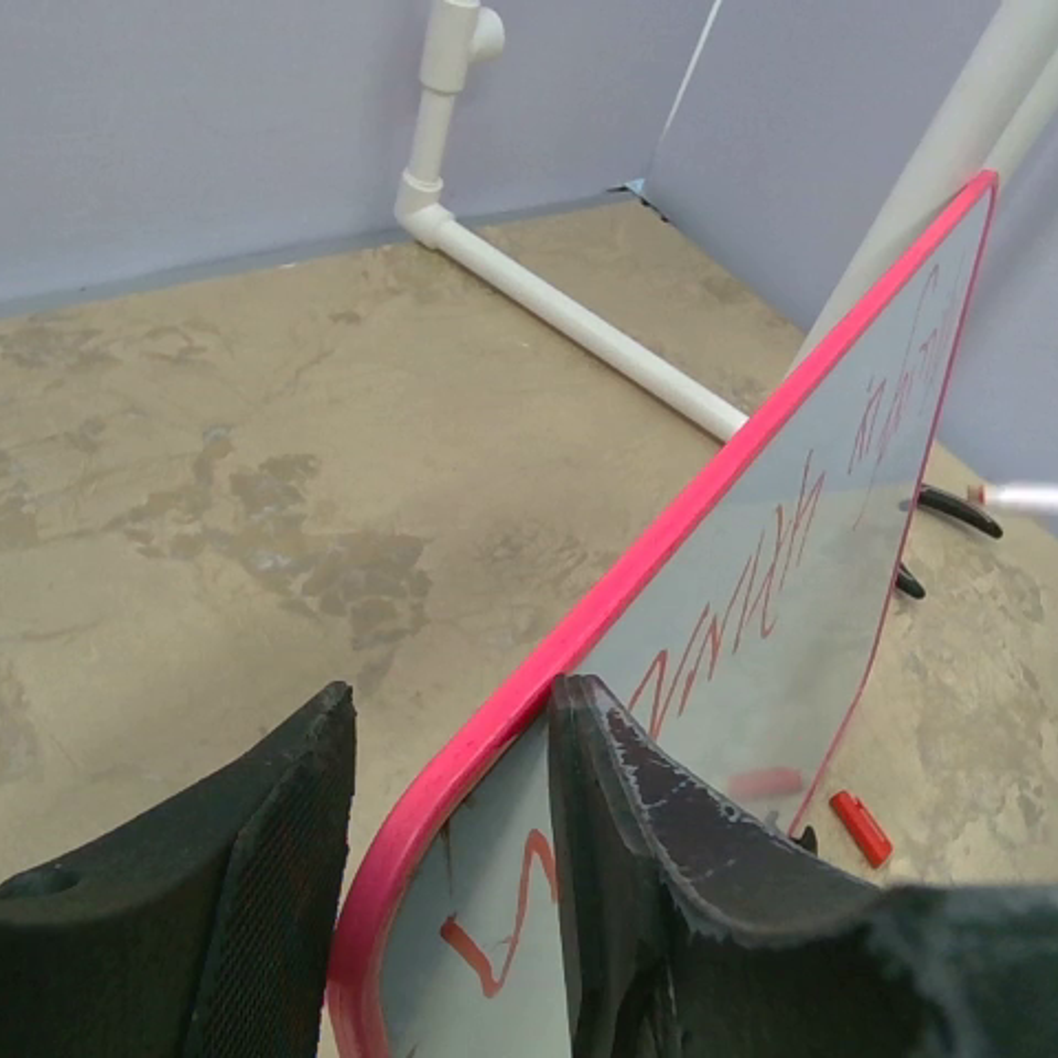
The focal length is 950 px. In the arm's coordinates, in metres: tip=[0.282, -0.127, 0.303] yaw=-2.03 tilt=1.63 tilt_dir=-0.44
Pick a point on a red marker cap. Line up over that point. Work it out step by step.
Red marker cap: pixel (876, 847)
Going straight down, the gripper lands at: (466, 692)
Offset right in the picture ~ 0.286 m
Offset up in the picture ~ 0.153 m (measured parallel to the ground, though from here the point appears below the landing spot)
Picture right, in the arm's axes = (cos(yaw), sin(yaw)) = (cos(-2.03), sin(-2.03)) = (-0.443, -0.896)
Picture up, in the arm's axes = (-sin(yaw), cos(yaw)) = (0.896, -0.443)
Move = offset right * picture right + offset up * picture up = 0.286 * (-0.443, -0.896) + 0.153 * (0.896, -0.443) = (0.010, -0.324) m
New position = tip + move = (0.282, -0.127) + (0.010, -0.324) = (0.292, -0.451) m
Distance to move = sqrt(0.010**2 + (-0.324)**2) = 0.324 m
Lined up before the move (within 0.02 m)? 0.324 >= 0.02, so no
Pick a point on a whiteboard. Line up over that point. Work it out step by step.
Whiteboard: pixel (726, 627)
Going straight down, the gripper lands at: (466, 692)
Offset right in the picture ~ 0.074 m
Offset up in the picture ~ 0.063 m
Picture right, in the arm's axes = (cos(yaw), sin(yaw)) = (cos(-2.03), sin(-2.03)) = (-0.443, -0.896)
Picture up, in the arm's axes = (-sin(yaw), cos(yaw)) = (0.896, -0.443)
Move = offset right * picture right + offset up * picture up = 0.074 * (-0.443, -0.896) + 0.063 * (0.896, -0.443) = (0.024, -0.094) m
New position = tip + move = (0.282, -0.127) + (0.024, -0.094) = (0.306, -0.221) m
Distance to move = sqrt(0.024**2 + (-0.094)**2) = 0.097 m
Lined up before the move (within 0.02 m)? 0.097 >= 0.02, so no
